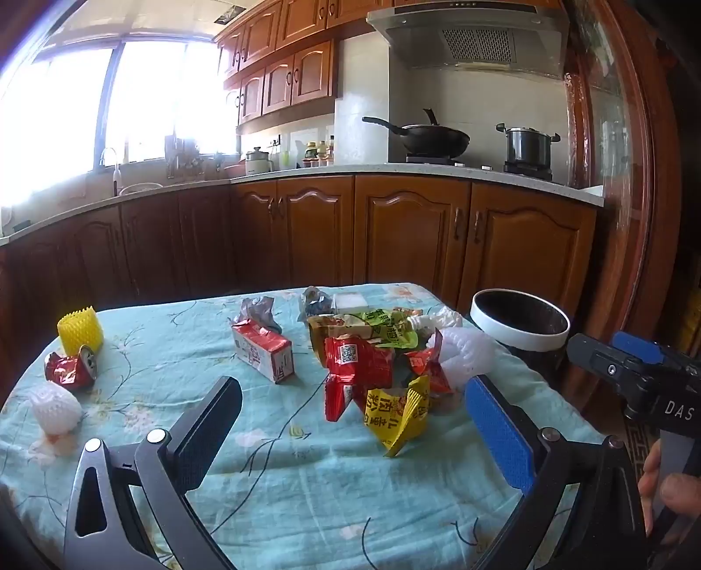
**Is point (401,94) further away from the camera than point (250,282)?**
no

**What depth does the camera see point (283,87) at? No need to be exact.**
That's 137 cm.

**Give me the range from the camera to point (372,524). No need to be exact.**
Around 16 cm.

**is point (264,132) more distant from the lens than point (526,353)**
yes

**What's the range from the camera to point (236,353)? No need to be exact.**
36 cm from the camera.

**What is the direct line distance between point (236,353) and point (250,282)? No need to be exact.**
About 142 cm, straight-line.

